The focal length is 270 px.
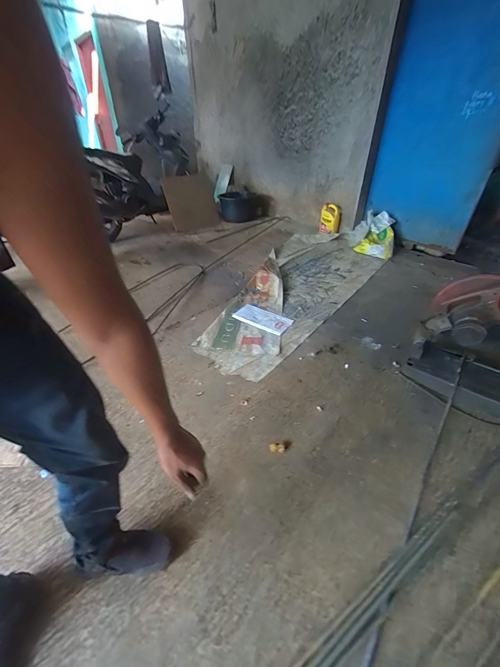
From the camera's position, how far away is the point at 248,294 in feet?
6.373

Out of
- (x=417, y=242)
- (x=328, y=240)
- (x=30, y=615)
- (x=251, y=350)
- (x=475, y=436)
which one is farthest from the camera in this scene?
(x=328, y=240)

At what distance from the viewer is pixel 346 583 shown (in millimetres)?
712

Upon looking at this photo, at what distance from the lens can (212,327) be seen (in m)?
1.667

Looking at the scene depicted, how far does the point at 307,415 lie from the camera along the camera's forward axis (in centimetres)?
112.9

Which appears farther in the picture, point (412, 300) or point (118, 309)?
point (412, 300)

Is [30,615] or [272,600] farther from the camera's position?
[272,600]

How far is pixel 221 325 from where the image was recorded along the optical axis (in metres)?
1.689

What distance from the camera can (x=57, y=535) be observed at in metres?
0.821

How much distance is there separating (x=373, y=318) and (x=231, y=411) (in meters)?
1.080

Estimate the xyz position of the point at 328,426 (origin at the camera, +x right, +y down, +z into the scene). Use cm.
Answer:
(31.4, 36.8, 107.9)

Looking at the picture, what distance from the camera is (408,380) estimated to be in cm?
122.9

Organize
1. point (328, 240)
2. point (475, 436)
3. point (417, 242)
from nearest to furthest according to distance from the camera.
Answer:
1. point (475, 436)
2. point (417, 242)
3. point (328, 240)

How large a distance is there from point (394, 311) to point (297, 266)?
2.744 feet

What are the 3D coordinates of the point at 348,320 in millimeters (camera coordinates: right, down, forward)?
(596, -77, 1641)

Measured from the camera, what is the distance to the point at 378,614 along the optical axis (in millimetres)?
651

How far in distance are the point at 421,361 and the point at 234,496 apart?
1007 mm

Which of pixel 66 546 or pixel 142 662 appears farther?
pixel 66 546

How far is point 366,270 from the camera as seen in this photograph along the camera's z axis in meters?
2.010

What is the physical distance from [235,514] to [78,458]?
21.76 inches

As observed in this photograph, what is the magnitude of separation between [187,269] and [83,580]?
5.959ft

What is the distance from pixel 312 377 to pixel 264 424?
13.53 inches

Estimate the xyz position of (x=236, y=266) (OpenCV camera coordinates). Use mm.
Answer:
(-112, -545, 2222)
